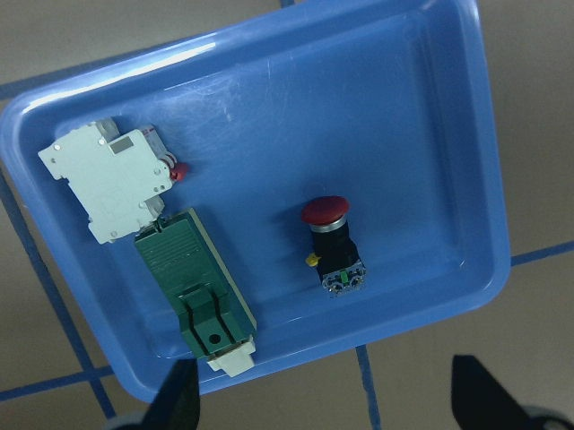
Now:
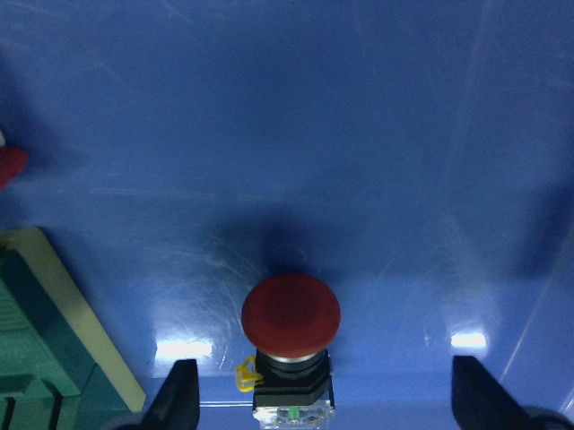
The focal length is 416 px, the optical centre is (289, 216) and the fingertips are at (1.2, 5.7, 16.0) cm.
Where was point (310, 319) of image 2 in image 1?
[333, 205]
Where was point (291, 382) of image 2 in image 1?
[336, 250]
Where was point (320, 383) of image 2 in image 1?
[352, 251]
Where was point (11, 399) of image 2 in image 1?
[190, 308]
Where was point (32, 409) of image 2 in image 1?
[203, 309]
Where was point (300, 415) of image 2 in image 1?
[348, 278]
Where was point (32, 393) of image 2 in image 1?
[201, 300]
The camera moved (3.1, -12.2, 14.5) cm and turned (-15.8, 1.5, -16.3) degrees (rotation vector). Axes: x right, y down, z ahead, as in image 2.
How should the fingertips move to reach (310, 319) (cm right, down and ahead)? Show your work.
In image 1: (333, 205)
Lens distortion: small
Corrected for the turn = (333, 205) rotated by (15.8, -1.5, 16.3) degrees = (342, 100)
Parallax in y = 100 - 319 = -219 px
Pixels from centre = 100 - 216 = -116 px
Depth = (focal length × move down - pixels from centre × move ahead) / parallax = (416 × (-12.2) - (-116) × 14.5) / (-219) = (-5075.2 - (-1682)) / (-219) = -3393.2 / (-219) = 15.5 cm
Right of the camera = (x - centre x) × depth / focal length = (310 - 289) × 15.5 / 416 = 0.8 cm
Down from the camera = (y - centre y) × depth / focal length = (319 - 216) × 15.5 / 416 = 3.8 cm
From the fingertips = (right, down, depth) - fingertips = (0.8, 3.8, 15.5) - (1.2, 5.7, 16.0) = (-0.4, -1.9, -0.5) cm
Would the fingertips close on that exact spot? no
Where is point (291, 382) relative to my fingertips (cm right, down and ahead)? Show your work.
In image 1: (336, 250)
Lens distortion: small
Corrected for the turn = (336, 250) rotated by (15.8, -1.5, 16.3) degrees = (330, 146)
Parallax in y = 146 - 382 = -236 px
Pixels from centre = 146 - 216 = -70 px
Depth = (focal length × move down - pixels from centre × move ahead) / parallax = (416 × (-12.2) - (-70) × 14.5) / (-236) = (-5075.2 - (-1015)) / (-236) = -4060.2 / (-236) = 17.2 cm
Right of the camera = (x - centre x) × depth / focal length = (291 - 289) × 17.2 / 416 = 0.1 cm
Down from the camera = (y - centre y) × depth / focal length = (382 - 216) × 17.2 / 416 = 6.9 cm
From the fingertips = (right, down, depth) - fingertips = (0.1, 6.9, 17.2) - (1.2, 5.7, 16.0) = (-1.1, 1.2, 1.2) cm
Would the fingertips close on that exact spot? maybe
